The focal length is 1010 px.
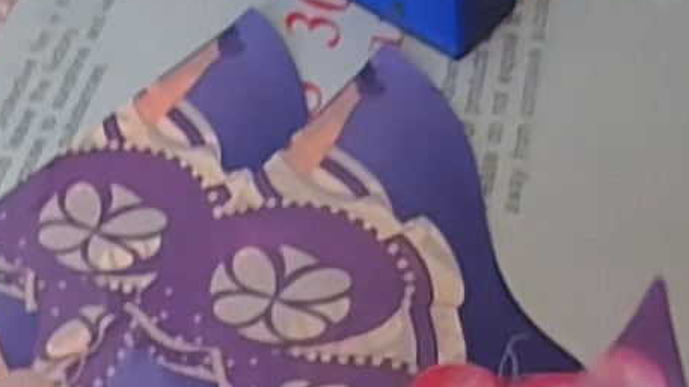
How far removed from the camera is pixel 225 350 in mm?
609

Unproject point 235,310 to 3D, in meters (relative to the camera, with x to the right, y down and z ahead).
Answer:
(-0.067, 0.073, 0.624)

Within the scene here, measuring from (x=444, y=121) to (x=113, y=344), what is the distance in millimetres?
264

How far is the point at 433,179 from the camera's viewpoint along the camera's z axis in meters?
0.67

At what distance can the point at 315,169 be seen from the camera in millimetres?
680

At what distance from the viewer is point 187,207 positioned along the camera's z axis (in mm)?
669

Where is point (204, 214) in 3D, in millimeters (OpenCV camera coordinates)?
(-93, 14, 665)

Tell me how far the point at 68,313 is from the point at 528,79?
13.80 inches

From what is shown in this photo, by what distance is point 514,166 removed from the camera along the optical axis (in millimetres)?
666

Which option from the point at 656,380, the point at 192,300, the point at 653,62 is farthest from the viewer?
the point at 653,62

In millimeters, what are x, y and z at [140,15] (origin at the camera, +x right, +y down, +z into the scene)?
(-159, -139, 778)

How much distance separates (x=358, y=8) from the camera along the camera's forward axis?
0.76 m

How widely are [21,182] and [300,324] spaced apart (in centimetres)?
23.5

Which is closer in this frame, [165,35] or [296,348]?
[296,348]

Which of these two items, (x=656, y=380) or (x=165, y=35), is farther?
(x=165, y=35)

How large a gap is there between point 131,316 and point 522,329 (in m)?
0.24

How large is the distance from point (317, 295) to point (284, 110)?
0.15 metres

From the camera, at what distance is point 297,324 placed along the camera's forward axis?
0.61 meters

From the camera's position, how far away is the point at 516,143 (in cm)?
67.8

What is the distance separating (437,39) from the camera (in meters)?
0.72

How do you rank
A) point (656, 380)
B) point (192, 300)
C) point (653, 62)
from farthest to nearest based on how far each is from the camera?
point (653, 62), point (192, 300), point (656, 380)

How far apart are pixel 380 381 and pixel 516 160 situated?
180mm

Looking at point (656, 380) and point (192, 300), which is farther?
point (192, 300)
